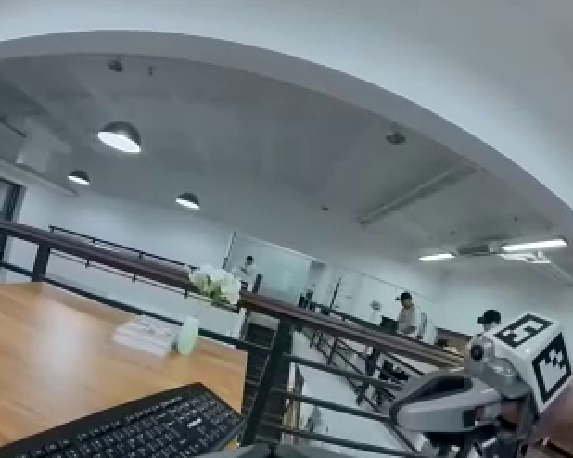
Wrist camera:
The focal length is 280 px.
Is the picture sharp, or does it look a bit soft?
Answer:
The picture looks rather soft, with little fine detail in the background.
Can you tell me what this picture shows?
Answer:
It is a tilted view of a bright indoor space with a table holding a keyboard and a vase of white flowers, dark railings, a few people in the background, and part of a gripper with a black-and-white marker cube at the right.
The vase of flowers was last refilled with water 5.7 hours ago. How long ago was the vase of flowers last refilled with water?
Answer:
The vase was last refilled 5.7 hours ago.
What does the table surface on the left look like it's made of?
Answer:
It looks like it's made of wood.
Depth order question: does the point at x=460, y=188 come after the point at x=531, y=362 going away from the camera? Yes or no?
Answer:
yes
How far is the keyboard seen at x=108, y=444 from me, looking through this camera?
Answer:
I'd estimate 25.4 centimetres.
